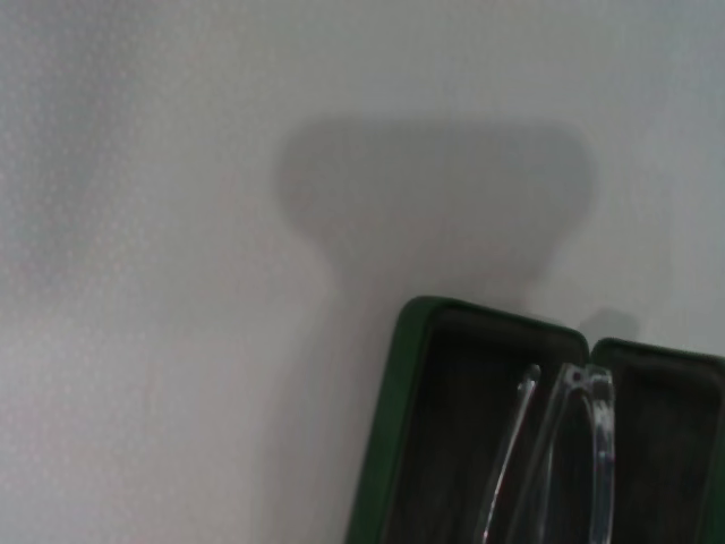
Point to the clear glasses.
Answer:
[566,436]

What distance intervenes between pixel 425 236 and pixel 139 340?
88 mm

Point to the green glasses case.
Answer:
(391, 436)

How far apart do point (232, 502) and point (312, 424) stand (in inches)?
1.18

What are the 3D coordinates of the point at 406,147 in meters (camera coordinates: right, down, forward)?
(0.011, -0.038, 0.208)

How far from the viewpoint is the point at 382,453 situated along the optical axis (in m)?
0.196

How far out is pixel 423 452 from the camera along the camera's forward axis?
0.193m

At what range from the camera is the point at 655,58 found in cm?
24.6

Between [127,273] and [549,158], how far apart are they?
0.138 m

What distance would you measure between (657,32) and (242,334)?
0.180m

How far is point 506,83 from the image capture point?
0.222 metres

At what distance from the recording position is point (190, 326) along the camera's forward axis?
0.608ft

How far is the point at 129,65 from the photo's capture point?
177 mm

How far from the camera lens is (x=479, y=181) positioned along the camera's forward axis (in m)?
0.219

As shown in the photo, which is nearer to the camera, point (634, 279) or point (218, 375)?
point (218, 375)

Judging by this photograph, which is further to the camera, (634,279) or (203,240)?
(634,279)

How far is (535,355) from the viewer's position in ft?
0.677

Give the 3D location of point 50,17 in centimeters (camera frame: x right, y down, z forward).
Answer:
(-7.8, -6.3, 17.0)
